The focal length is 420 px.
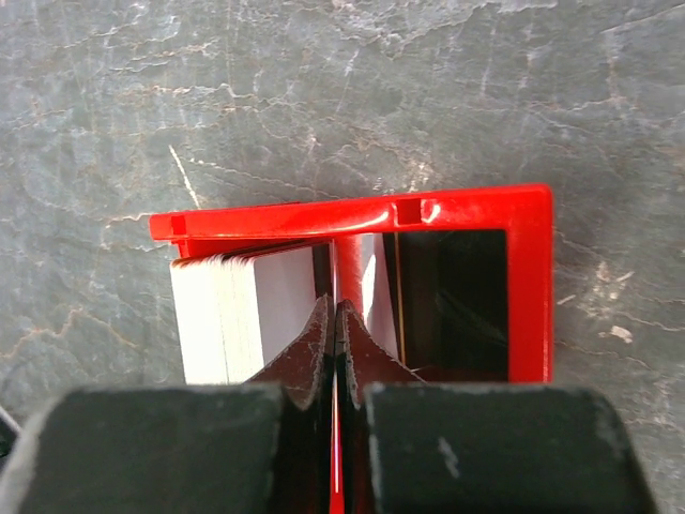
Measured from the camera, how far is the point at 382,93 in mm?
193

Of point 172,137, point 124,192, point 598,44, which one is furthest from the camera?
point 124,192

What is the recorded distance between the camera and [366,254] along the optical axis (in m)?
0.176

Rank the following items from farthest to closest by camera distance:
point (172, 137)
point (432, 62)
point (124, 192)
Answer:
point (124, 192)
point (172, 137)
point (432, 62)

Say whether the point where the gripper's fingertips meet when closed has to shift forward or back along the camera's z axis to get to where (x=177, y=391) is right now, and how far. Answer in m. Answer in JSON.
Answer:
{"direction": "back", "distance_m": 0.115}

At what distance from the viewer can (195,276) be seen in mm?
179

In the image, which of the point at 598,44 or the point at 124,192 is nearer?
the point at 598,44

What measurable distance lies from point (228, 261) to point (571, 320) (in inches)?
5.63

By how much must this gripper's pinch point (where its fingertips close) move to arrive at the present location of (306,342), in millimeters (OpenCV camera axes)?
(-6, 3, -46)

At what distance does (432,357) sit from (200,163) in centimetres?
17.2

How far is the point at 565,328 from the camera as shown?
173mm

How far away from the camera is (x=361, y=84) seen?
0.645 ft

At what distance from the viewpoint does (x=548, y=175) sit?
167mm

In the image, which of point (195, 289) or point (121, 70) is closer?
point (195, 289)

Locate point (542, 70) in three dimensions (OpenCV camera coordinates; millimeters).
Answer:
(79, -74, 162)

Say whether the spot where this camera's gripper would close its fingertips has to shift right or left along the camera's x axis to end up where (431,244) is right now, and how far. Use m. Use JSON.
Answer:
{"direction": "right", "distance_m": 0.043}

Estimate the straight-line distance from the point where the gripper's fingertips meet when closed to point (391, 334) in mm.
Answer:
50

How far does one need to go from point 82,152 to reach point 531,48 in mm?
294

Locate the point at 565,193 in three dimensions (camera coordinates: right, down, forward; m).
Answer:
(0.090, -0.026, 0.166)

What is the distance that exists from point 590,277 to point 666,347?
37 mm

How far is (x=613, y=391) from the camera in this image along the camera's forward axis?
17.0 cm

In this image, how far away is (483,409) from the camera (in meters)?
0.033

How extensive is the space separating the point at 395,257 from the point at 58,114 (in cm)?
27.9

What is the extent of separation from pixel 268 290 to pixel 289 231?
1.33 inches

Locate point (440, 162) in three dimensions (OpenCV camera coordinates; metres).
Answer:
(0.044, -0.043, 0.186)

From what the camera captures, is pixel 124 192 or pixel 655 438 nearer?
pixel 655 438

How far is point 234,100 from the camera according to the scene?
0.231 meters
